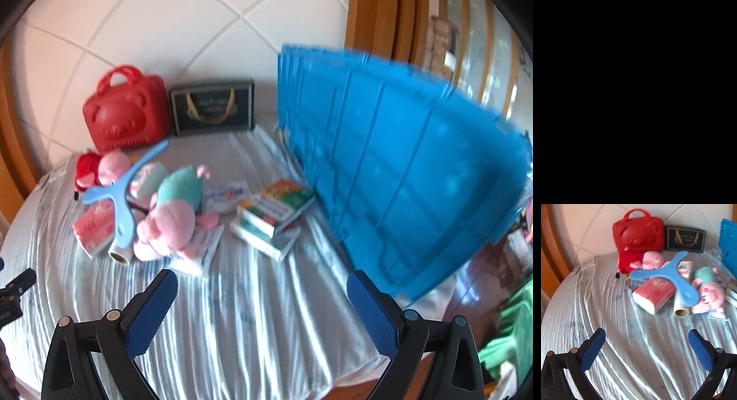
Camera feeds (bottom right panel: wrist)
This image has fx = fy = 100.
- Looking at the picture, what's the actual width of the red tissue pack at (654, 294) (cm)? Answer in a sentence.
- The red tissue pack at (654, 294) is approximately 12.2 centimetres in width.
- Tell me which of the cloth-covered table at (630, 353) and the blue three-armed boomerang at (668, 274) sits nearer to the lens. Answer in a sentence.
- Between the cloth-covered table at (630, 353) and the blue three-armed boomerang at (668, 274), the one closer to the camera is the cloth-covered table.
